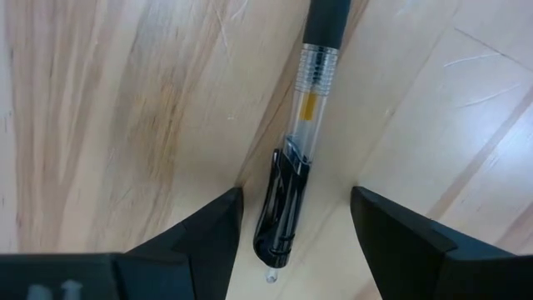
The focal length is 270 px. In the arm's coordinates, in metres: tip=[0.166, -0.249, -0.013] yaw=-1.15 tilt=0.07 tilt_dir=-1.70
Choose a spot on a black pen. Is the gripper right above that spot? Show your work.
Black pen: at (296, 158)
Where the gripper would land: (294, 199)
Offset right in the picture ≈ -0.002 m
Offset up in the picture ≈ 0.023 m
Picture right, in the arm's axes = (cos(yaw), sin(yaw)) = (cos(-1.15), sin(-1.15)) = (0.408, -0.913)
Picture up, in the arm's axes = (-sin(yaw), cos(yaw)) = (0.913, 0.408)
Move = offset right * picture right + offset up * picture up = -0.002 * (0.408, -0.913) + 0.023 * (0.913, 0.408) = (0.020, 0.011) m
New position = tip + move = (0.166, -0.249) + (0.020, 0.011) = (0.186, -0.238) m
Length of the move = sqrt(0.020^2 + 0.011^2) = 0.023 m
Lined up (within 0.02 m)? 0.023 >= 0.02, so no
